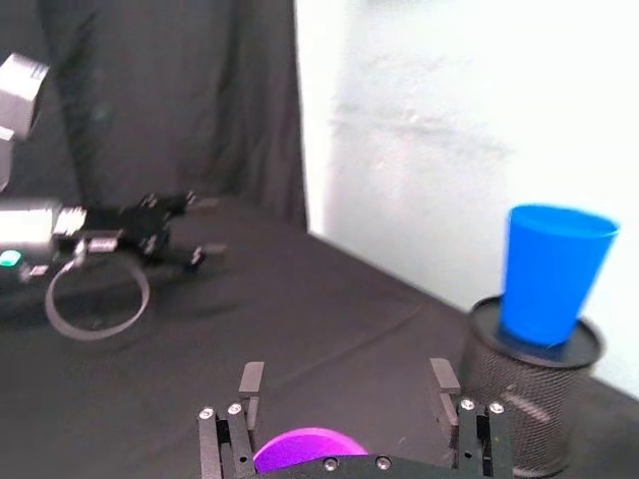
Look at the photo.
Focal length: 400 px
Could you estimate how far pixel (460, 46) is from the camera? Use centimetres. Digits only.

71.7

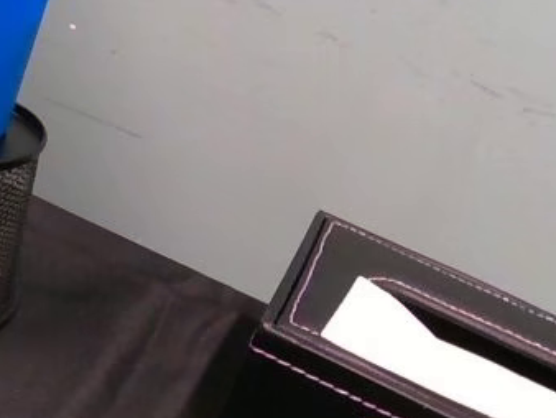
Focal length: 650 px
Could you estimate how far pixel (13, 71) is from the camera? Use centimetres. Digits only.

26.0

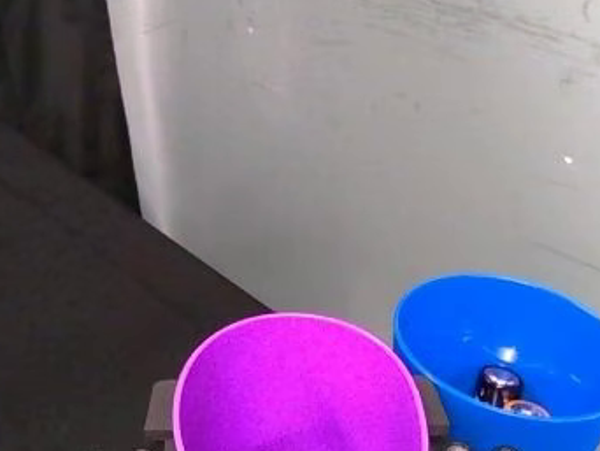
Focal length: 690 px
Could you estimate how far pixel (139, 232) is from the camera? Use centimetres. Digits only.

55.7

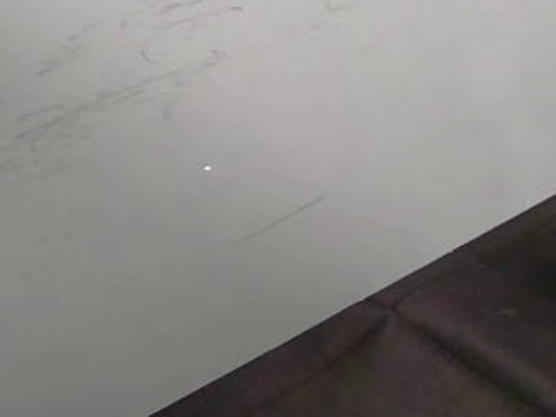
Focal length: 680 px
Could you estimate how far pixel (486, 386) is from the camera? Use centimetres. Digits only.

33.9

